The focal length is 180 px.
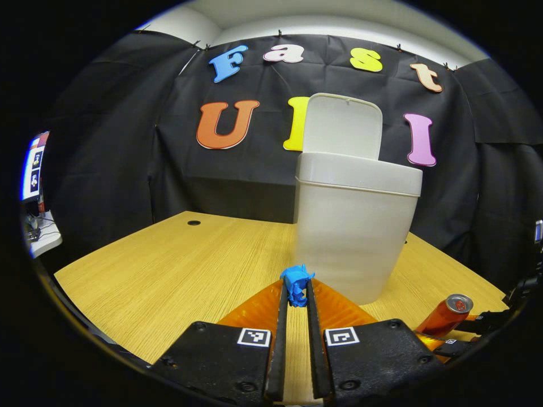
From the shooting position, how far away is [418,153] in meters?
0.577

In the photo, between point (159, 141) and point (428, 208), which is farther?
point (159, 141)

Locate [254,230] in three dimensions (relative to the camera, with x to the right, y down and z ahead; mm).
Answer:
(-63, 110, 635)

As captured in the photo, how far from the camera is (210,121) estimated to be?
75.0 centimetres

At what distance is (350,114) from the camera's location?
1.143 feet

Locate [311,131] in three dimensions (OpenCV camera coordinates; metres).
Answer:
(0.088, -0.189, 0.377)

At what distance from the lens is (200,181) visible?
77.1cm

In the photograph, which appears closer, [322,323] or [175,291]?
[322,323]

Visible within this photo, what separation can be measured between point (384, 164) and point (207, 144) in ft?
2.505

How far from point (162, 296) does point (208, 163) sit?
652 millimetres

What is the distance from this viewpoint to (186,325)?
0.199m

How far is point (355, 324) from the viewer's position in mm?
67

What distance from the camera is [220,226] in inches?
25.46

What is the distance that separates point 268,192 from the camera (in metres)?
0.734

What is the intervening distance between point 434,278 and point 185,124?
1.192 meters

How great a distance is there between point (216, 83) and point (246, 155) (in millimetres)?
525

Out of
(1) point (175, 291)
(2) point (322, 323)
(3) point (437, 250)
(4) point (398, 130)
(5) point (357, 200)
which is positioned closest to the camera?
(2) point (322, 323)

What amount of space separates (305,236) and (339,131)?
29.4 cm

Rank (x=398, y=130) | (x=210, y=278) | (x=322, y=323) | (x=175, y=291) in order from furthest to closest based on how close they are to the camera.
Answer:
(x=398, y=130) → (x=210, y=278) → (x=175, y=291) → (x=322, y=323)

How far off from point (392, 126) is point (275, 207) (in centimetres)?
67.9

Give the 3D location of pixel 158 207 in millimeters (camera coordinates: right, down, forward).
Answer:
(-594, 18, 812)

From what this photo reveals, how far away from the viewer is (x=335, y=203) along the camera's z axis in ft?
0.713

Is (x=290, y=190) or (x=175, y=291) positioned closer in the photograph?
(x=175, y=291)
